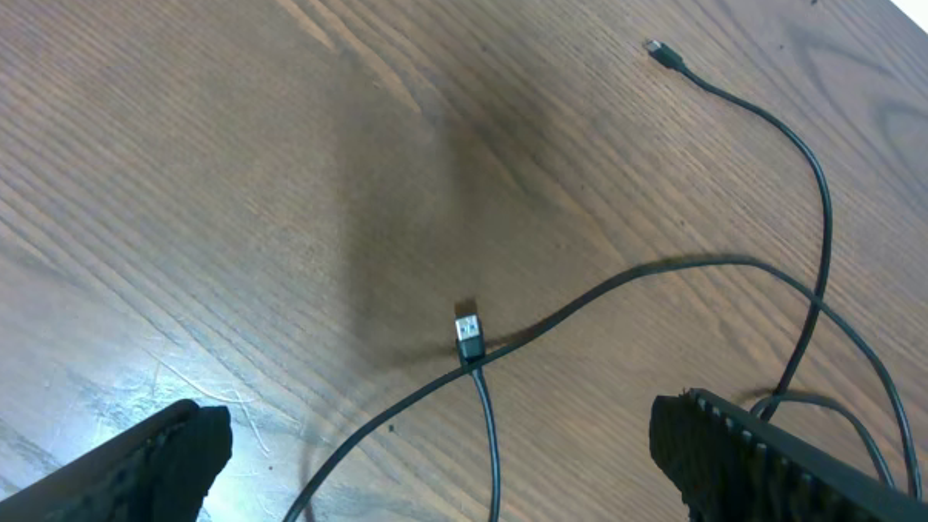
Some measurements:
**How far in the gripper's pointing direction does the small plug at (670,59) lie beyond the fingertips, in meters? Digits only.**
0.30

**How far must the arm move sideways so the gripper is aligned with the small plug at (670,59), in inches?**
right by 6

